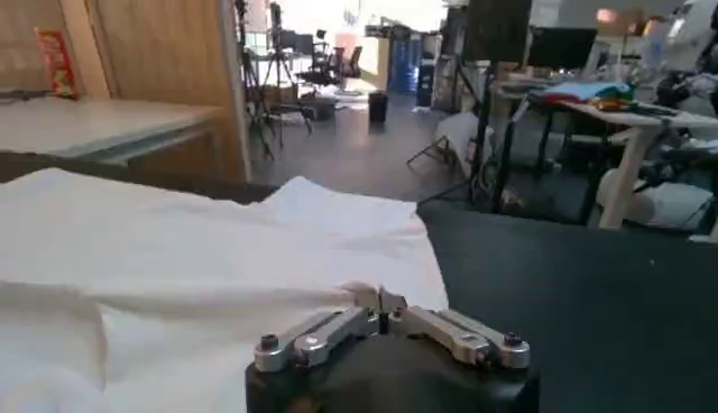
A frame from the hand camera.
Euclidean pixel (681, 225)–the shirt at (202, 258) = 3.0 meters
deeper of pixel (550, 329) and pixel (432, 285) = pixel (432, 285)
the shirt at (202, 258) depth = 0.4 meters
